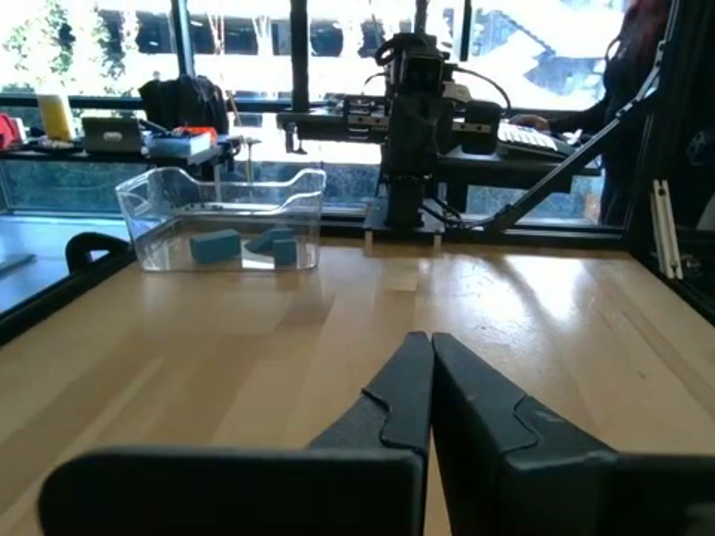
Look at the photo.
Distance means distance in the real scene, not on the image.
Prompt: how far away is pixel x=2, y=195 from pixel x=14, y=90
Roughly is fine.
Response: approx. 29 in

Prompt: Do you think pixel x=531, y=191 or pixel x=568, y=304 is closer to the camera?
Response: pixel x=568, y=304

Prompt: how far pixel x=385, y=206 from pixel x=57, y=186
Roughly is fine.
Response: approx. 135 in

Prompt: I'd like the distance from the camera to pixel x=57, y=186. Roughly is fine.
Response: approx. 136 in

Prompt: Is pixel x=370, y=417 or is pixel x=385, y=206 the farther one from the camera?
Response: pixel x=385, y=206

